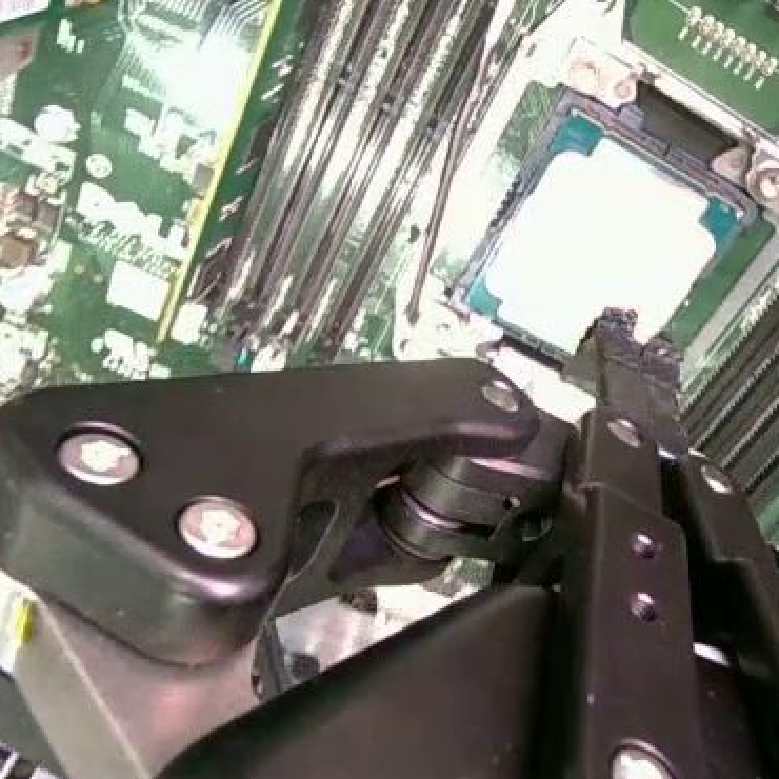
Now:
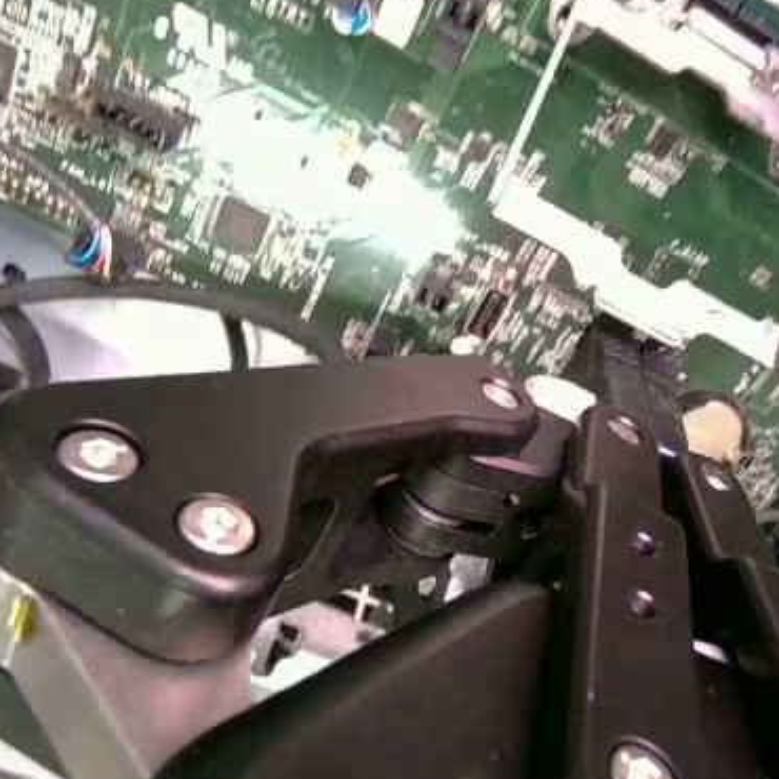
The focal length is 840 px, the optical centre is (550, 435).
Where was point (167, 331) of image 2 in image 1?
hidden
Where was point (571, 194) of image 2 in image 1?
hidden
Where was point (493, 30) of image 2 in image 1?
[352, 350]
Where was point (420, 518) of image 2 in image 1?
moved
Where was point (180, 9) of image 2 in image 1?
[110, 333]
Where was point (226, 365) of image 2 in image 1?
hidden
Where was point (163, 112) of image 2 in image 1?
hidden
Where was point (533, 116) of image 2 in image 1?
hidden
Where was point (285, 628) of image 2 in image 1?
out of view
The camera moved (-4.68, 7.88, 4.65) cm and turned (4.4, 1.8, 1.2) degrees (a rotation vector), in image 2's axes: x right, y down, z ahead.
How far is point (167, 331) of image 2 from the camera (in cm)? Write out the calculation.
Match in image 1: hidden, so can't triangulate
Depth: about 21.9 cm
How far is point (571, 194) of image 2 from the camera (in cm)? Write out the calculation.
Match in image 1: hidden, so can't triangulate
Depth: about 18.8 cm
